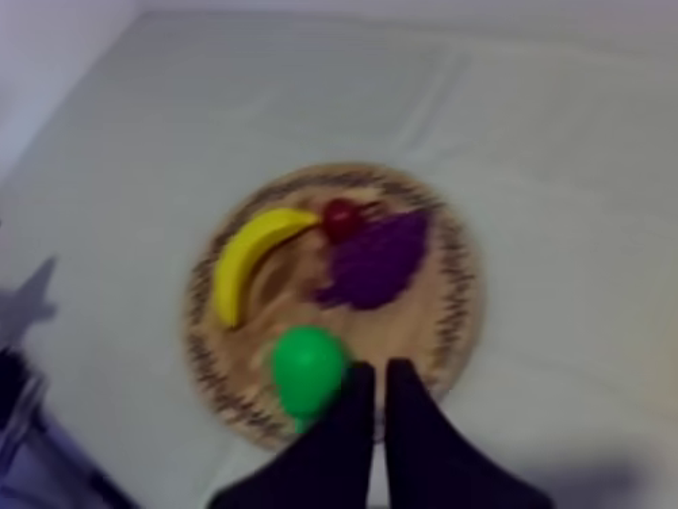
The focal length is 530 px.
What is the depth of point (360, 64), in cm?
64.0
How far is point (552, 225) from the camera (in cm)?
48.3
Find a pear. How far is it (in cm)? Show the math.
Pixel: (309, 368)
Edges: (278, 398), (338, 338)
Apparent size = sqrt((338 - 278)^2 + (398 - 338)^2) = 85 px
Physical size ≈ 7.2 cm
Depth = focal length * physical size / apparent size = 530 * 7.2 / 85 = 44.9 cm
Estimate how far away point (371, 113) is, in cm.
59.5
